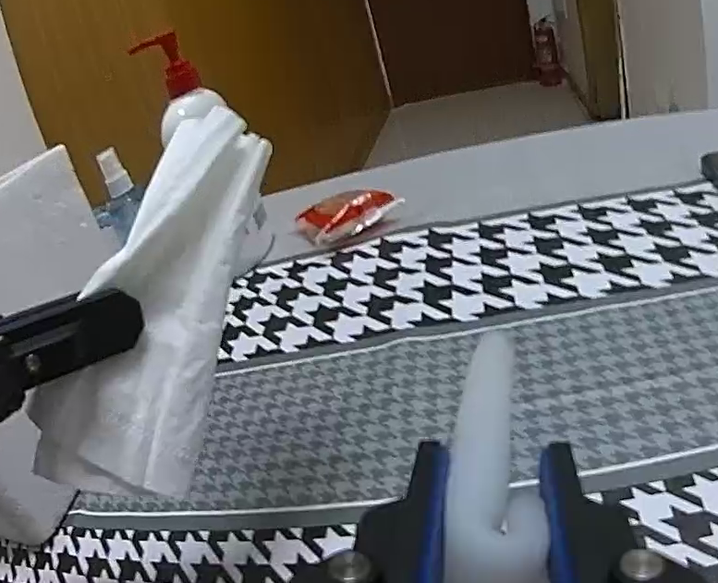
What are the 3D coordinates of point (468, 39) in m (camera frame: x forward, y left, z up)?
(3.500, -0.668, 1.704)

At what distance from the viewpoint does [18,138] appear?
4.795ft

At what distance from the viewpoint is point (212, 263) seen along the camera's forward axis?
0.567 ft

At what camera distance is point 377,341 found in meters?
0.32

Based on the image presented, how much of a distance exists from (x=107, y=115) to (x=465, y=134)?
6.517 ft

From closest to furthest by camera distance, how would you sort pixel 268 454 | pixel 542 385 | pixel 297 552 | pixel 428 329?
pixel 297 552, pixel 542 385, pixel 268 454, pixel 428 329

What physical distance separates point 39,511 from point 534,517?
0.28 m

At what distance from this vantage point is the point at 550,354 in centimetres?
26.1

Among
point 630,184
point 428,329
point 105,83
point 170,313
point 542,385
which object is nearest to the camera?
point 170,313

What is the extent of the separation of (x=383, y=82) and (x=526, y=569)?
394.5 cm

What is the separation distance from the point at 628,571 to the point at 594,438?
15.4cm

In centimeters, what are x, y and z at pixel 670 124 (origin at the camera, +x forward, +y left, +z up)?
(45.5, -28.3, 16.2)

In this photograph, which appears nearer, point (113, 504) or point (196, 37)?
point (113, 504)

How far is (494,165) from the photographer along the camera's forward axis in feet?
1.56

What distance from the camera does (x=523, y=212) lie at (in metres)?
0.39

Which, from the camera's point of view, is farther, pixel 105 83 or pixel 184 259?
pixel 105 83

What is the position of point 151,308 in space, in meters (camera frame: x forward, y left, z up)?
(0.169, 0.065, -0.005)

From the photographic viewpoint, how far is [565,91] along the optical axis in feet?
10.34

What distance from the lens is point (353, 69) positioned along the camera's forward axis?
118.23 inches

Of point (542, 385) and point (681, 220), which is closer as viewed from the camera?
point (542, 385)

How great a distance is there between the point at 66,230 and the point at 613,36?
8.871ft

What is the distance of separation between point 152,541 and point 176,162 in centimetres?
17.8

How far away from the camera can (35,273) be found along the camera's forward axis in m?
0.29
